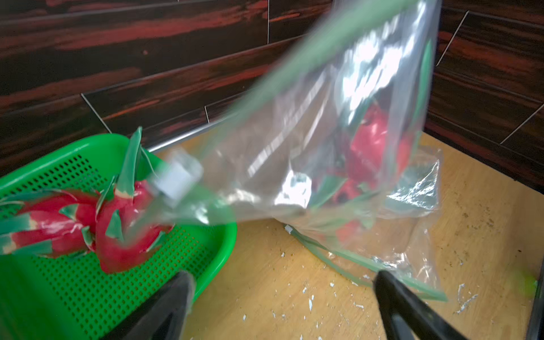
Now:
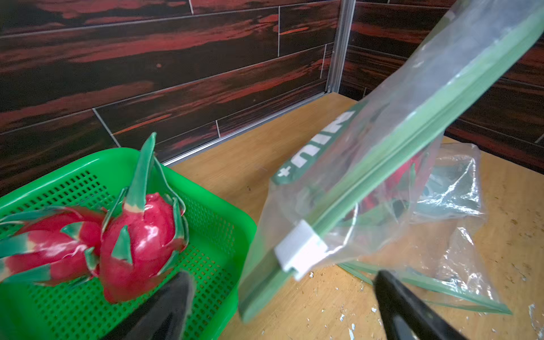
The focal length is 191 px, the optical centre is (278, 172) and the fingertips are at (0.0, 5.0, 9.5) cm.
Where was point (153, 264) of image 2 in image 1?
[142, 242]
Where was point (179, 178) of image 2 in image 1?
[166, 166]
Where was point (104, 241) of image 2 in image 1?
[99, 222]
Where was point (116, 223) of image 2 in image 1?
[108, 207]
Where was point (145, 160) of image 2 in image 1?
[133, 151]
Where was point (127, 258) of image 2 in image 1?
[119, 237]
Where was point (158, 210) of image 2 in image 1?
[146, 195]
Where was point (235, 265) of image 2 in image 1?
[216, 244]
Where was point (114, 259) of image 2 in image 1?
[108, 238]
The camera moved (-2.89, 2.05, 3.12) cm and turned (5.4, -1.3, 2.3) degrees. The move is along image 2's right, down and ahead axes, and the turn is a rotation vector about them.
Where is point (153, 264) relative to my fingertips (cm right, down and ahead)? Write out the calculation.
Same point in image 1: (142, 242)
Lens distortion: small
Without the rotation = (142, 242) rotated by (-5.4, 1.3, -2.3) degrees = (146, 267)
Shift in x = 146 − 153 = -7 px, too small to triangulate
Depth by eye ≈ 22.8 cm
Right of the camera ≈ -15.1 cm
Down from the camera ≈ 10.3 cm
Offset = (right, down, depth) − fingertips = (-15.1, 10.3, 22.8) − (0.0, 5.0, 9.5) = (-15.1, 5.3, 13.3) cm
If I closed now, would that point be between the fingertips? no
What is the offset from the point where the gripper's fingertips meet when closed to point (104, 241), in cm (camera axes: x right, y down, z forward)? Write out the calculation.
Same point in image 1: (99, 222)
Lens distortion: small
Without the rotation = (99, 222) rotated by (-5.4, 1.3, -2.3) degrees = (104, 248)
Shift in y = 248 − 241 = 7 px, too small to triangulate
Depth by eye ≈ 21.6 cm
Right of the camera ≈ -19.8 cm
Down from the camera ≈ 7.4 cm
Offset = (right, down, depth) − fingertips = (-19.8, 7.4, 21.6) − (0.0, 5.0, 9.5) = (-19.8, 2.4, 12.1) cm
If I closed now, would that point be between the fingertips? no
